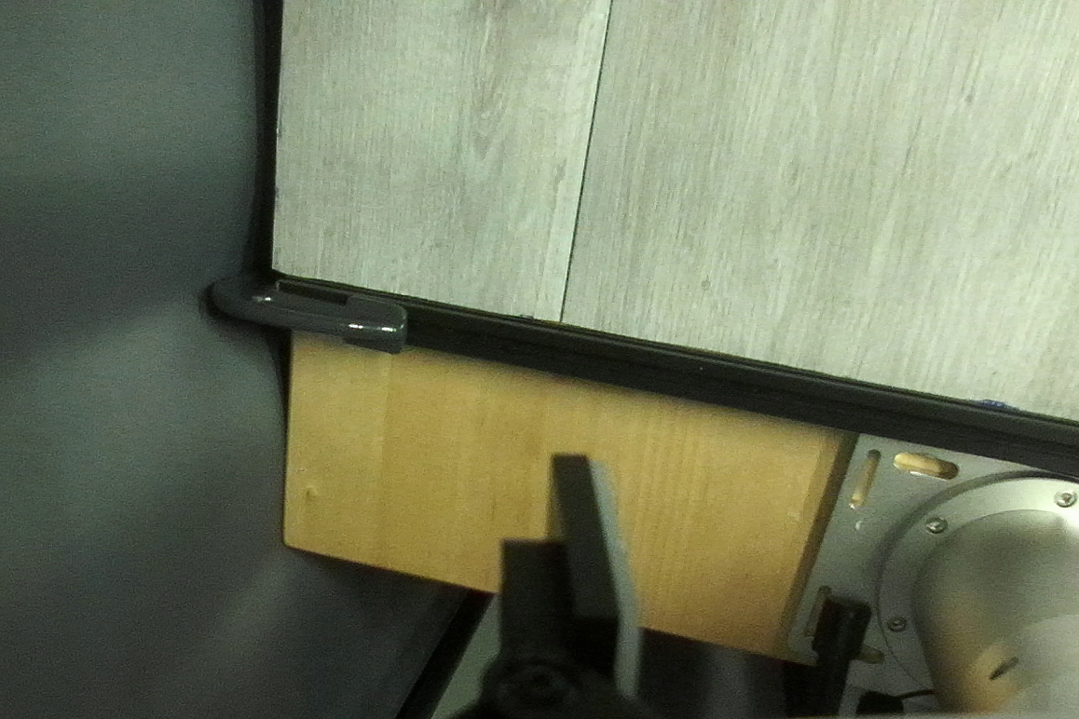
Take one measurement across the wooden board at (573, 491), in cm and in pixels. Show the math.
Physical size ~ 28.9 cm
Edge pixels: (290, 428), (813, 546)
Apparent size = sqrt((813 - 290)**2 + (546 - 428)**2) = 536 px
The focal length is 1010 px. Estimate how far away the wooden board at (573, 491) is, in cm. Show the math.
Depth = focal length * physical size / apparent size = 1010 * 28.9 / 536 = 54.5 cm
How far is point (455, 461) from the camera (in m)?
0.55
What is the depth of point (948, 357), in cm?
46.5
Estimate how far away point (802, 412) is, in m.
0.48
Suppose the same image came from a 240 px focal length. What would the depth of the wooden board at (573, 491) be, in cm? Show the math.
Depth = focal length * physical size / apparent size = 240 * 28.9 / 536 = 12.9 cm
